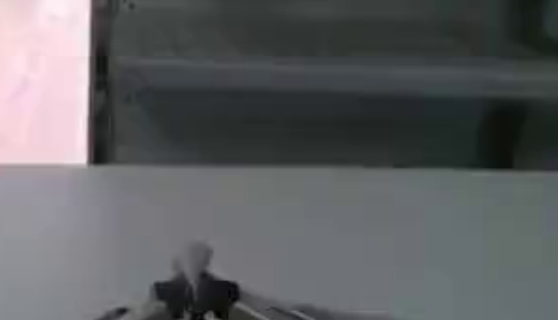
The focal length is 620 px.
Operator: is the camera less than 0.65 meters away from the point at [79, 131]
Robot: no
Operator: Need depth of the point at [259, 100] from the camera. Round it.
Robot: 1.4 meters
Operator: Using depth, how far is the point at [472, 201] from the point at [259, 100]? Round it.
Robot: 1.0 meters
Operator: how far behind the point at [472, 201], depth-wise, is the point at [317, 8]? Round it.
Robot: 0.9 meters
Operator: So how far away from us is the point at [45, 234] in this picture? Round it.
Robot: 0.3 meters
Operator: The point at [291, 109] is less than 0.7 meters from camera, true?
Robot: no
Operator: depth from camera for the point at [79, 72]
Round it.
Robot: 1.5 meters
